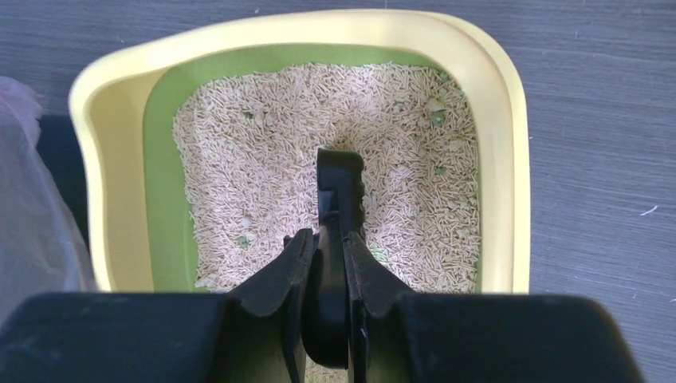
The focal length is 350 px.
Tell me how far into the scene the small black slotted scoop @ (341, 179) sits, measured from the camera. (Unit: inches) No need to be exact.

Depth: 8 inches.

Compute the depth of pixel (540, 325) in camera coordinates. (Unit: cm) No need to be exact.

Looks like 3 centimetres.

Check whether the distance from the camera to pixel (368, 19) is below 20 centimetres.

yes

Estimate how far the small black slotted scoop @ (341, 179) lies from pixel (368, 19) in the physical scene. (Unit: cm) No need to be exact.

Straight line: 8 centimetres.

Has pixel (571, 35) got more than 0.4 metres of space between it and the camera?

no

